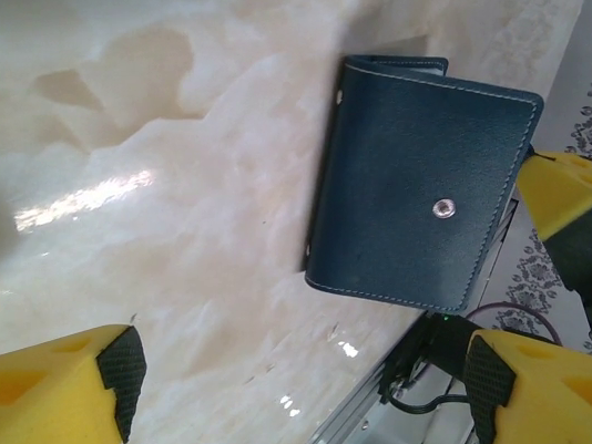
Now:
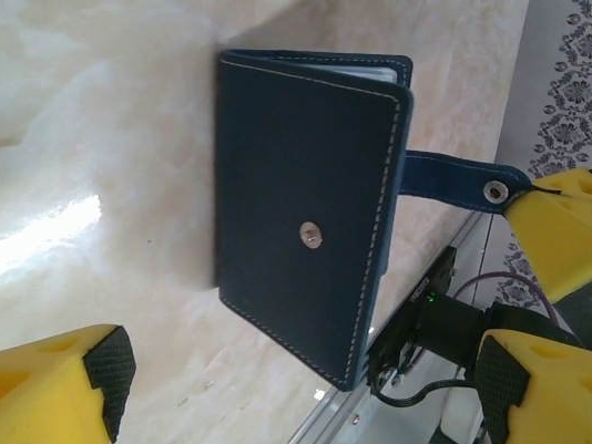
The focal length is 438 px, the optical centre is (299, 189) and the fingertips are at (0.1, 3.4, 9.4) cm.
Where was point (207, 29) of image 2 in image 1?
[344, 37]
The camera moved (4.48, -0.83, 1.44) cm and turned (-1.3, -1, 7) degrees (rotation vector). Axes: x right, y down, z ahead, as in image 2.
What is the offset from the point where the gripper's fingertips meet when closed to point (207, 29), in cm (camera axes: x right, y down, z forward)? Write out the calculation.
Match in image 1: (344, 37)
Lens distortion: small
Without the rotation = (344, 37) rotated by (1.3, 1, -7) degrees = (332, 21)
Shift in x = 332 - 207 = 125 px
Pixels from centre = 332 - 299 = 33 px
Depth = (focal length * move right - pixels from centre * move ahead) / shift = (438 * 4.48 - 33 * 1.44) / 125 = (1962.24 - 47.52) / 125 = 1914.72 / 125 = 15.3 cm
Right of the camera = (x - centre x) * depth / focal length = (207 - 299) * 15.3 / 438 = -3.2 cm
Down from the camera = (y - centre y) * depth / focal length = (29 - 189) * 15.3 / 438 = -5.6 cm
From the fingertips = (right, down, depth) - fingertips = (-3.2, -5.6, 15.3) - (0.1, 3.4, 9.4) = (-3.3, -9.0, 5.9) cm
If I closed now, would that point be between the fingertips? no
